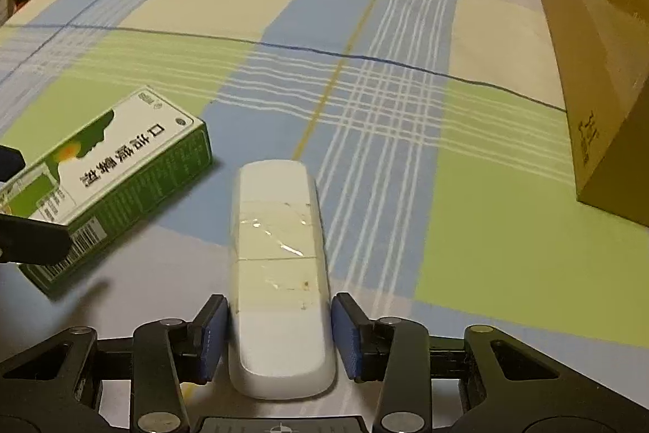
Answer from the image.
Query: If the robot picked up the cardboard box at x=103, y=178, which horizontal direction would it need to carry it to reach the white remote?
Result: Right.
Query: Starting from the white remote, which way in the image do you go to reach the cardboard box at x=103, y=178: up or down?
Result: Up.
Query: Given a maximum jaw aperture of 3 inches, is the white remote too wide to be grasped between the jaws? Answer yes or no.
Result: No.
